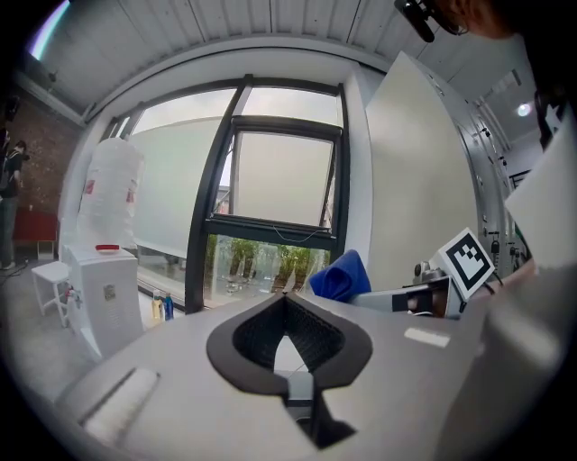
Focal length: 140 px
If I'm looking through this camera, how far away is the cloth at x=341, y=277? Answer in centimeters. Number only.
15.0
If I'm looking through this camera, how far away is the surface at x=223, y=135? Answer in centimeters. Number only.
82.1
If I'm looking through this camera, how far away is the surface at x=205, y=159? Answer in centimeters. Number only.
91.0
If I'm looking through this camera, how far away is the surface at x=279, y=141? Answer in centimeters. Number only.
101.5
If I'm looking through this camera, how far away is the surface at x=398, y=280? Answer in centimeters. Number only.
33.8
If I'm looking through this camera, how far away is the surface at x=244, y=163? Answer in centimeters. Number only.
102.6
